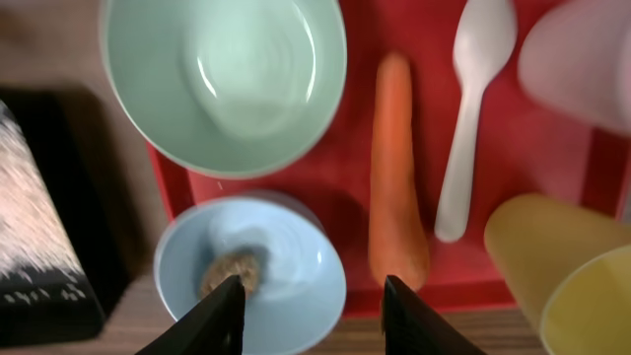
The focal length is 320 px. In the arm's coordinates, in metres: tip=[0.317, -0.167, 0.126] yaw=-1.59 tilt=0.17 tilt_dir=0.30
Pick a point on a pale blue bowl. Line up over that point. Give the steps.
Pale blue bowl: pixel (261, 222)
Where the gripper would land: (325, 172)
Offset right in the picture ≈ -0.044 m
Offset up in the picture ≈ -0.038 m
Picture right, in the arm's axes = (cos(yaw), sin(yaw)) = (cos(-1.59), sin(-1.59)) = (-0.019, -1.000)
Picture up, in the arm's axes = (-sin(yaw), cos(yaw)) = (1.000, -0.019)
Move = offset right × picture right + offset up × picture up = -0.044 × (-0.019, -1.000) + (-0.038) × (1.000, -0.019) = (-0.037, 0.045) m
New position = tip + move = (0.317, -0.167) + (-0.037, 0.045) = (0.280, -0.122) m
Length of the move = √((-0.037)² + 0.045²) = 0.058 m
Lined up before the move (within 0.02 m)? 0.058 ≥ 0.02, so no
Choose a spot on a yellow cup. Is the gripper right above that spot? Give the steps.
Yellow cup: pixel (557, 246)
Where the gripper would land: (325, 172)
Offset right in the picture ≈ 0.119 m
Offset up in the picture ≈ -0.018 m
Picture right, in the arm's axes = (cos(yaw), sin(yaw)) = (cos(-1.59), sin(-1.59)) = (-0.019, -1.000)
Picture up, in the arm's axes = (-sin(yaw), cos(yaw)) = (1.000, -0.019)
Move = offset right × picture right + offset up × picture up = 0.119 × (-0.019, -1.000) + (-0.018) × (1.000, -0.019) = (-0.020, -0.119) m
New position = tip + move = (0.317, -0.167) + (-0.020, -0.119) = (0.297, -0.286) m
Length of the move = √((-0.020)² + (-0.119)²) = 0.121 m
Lined up (within 0.02 m)? 0.121 ≥ 0.02, so no
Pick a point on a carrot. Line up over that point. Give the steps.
Carrot: pixel (397, 241)
Where the gripper would land: (325, 172)
Offset right in the picture ≈ 0.047 m
Offset up in the picture ≈ -0.035 m
Picture right, in the arm's axes = (cos(yaw), sin(yaw)) = (cos(-1.59), sin(-1.59)) = (-0.019, -1.000)
Picture up, in the arm's axes = (-sin(yaw), cos(yaw)) = (1.000, -0.019)
Move = offset right × picture right + offset up × picture up = 0.047 × (-0.019, -1.000) + (-0.035) × (1.000, -0.019) = (-0.036, -0.046) m
New position = tip + move = (0.317, -0.167) + (-0.036, -0.046) = (0.281, -0.213) m
Length of the move = √((-0.036)² + (-0.046)²) = 0.058 m
Lined up before the move (within 0.02 m)? 0.058 ≥ 0.02, so no
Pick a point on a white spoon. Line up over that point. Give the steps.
White spoon: pixel (487, 26)
Where the gripper would land: (325, 172)
Offset right in the picture ≈ 0.091 m
Offset up in the picture ≈ 0.092 m
Picture right, in the arm's axes = (cos(yaw), sin(yaw)) = (cos(-1.59), sin(-1.59)) = (-0.019, -1.000)
Picture up, in the arm's axes = (-sin(yaw), cos(yaw)) = (1.000, -0.019)
Move = offset right × picture right + offset up × picture up = 0.091 × (-0.019, -1.000) + 0.092 × (1.000, -0.019) = (0.090, -0.093) m
New position = tip + move = (0.317, -0.167) + (0.090, -0.093) = (0.407, -0.260) m
Length of the move = √(0.090² + (-0.093)²) = 0.129 m
Lined up before the move (within 0.02 m)? 0.129 ≥ 0.02, so no
